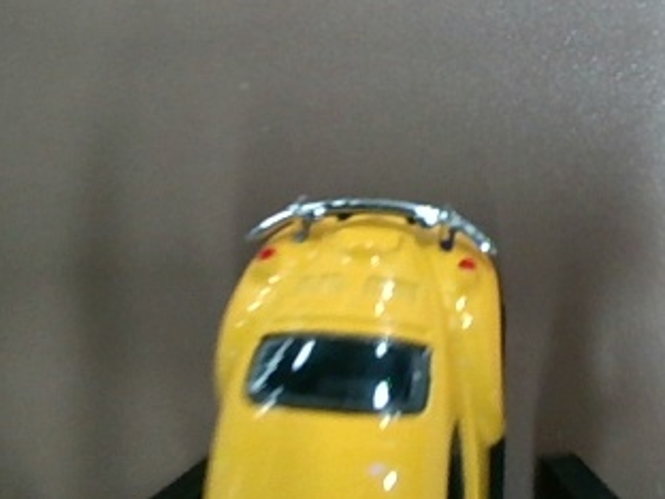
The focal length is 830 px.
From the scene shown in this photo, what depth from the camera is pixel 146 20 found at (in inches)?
6.01

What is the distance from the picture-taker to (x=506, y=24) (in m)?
0.138

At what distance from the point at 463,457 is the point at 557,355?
0.036 metres

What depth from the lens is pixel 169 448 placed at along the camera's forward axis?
0.162 m

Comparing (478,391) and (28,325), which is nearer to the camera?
(478,391)

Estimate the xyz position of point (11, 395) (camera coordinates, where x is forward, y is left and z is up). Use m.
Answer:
(0.168, 0.059, -0.027)

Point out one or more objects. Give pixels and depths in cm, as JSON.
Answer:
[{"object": "yellow beetle car", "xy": [357, 472], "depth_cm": 10.8}]

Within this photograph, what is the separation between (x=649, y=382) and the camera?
5.54 inches

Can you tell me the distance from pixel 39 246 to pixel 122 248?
1.6 cm

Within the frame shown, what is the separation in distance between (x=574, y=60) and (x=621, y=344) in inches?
1.97

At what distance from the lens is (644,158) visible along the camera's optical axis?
0.446 feet

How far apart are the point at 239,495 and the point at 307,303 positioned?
0.026 metres

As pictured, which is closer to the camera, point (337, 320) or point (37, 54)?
point (337, 320)

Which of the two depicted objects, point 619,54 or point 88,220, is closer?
point 619,54

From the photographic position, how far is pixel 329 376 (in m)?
0.111

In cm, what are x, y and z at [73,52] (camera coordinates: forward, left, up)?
(15.6, 4.7, 3.7)

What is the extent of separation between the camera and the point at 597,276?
0.141 m

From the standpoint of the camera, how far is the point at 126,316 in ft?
0.528
